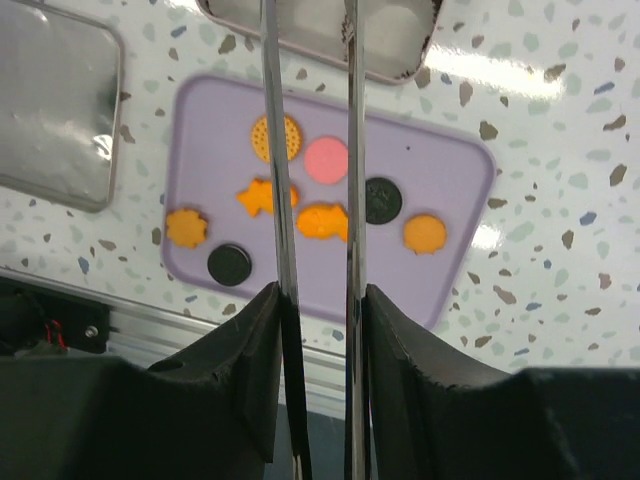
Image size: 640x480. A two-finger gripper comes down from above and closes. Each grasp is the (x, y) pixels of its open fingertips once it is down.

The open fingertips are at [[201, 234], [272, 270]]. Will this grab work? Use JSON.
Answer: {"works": false, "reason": "blocked"}

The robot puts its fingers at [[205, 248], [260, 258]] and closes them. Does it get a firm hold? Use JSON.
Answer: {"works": true}

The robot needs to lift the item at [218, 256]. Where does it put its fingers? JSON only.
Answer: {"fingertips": [[228, 295], [237, 227]]}

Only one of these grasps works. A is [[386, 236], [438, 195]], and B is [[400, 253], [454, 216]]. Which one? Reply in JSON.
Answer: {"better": "B", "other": "slips"}

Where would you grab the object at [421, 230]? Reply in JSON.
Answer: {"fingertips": [[393, 242], [453, 218]]}

